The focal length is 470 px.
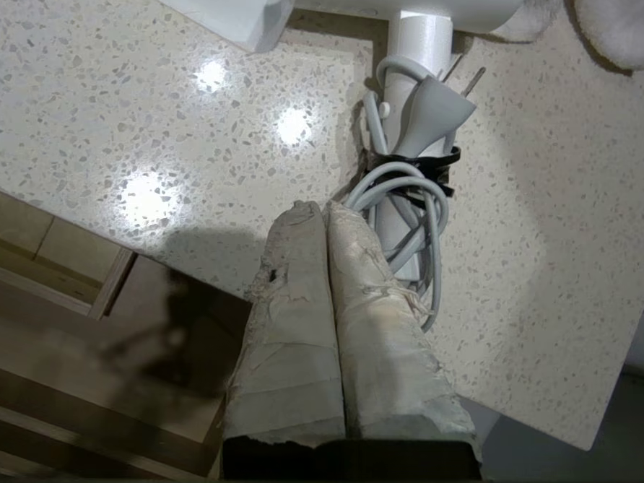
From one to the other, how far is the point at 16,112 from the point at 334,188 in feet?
0.608

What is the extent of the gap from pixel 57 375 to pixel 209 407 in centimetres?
26.9

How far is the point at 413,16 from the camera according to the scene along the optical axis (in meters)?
0.265

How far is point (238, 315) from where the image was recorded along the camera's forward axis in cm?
85.3

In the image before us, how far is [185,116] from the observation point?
10.47 inches

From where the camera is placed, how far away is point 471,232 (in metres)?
0.329

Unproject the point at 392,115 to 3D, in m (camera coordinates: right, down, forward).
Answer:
(0.040, -0.072, 0.273)

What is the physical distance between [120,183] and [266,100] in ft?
0.326

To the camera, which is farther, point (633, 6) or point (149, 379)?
point (149, 379)

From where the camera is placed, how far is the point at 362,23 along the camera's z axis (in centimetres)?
30.1

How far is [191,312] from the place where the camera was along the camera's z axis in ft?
2.704

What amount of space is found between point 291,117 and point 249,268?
3.79 inches

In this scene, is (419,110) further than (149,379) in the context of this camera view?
No

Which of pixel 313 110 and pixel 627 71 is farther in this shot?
pixel 627 71

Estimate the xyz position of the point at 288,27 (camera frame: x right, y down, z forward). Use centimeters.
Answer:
(-2.1, -13.2, 28.6)

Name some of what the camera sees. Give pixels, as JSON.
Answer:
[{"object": "coiled cord", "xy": [403, 206]}]

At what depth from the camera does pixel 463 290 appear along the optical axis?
12.88 inches

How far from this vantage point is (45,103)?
241mm
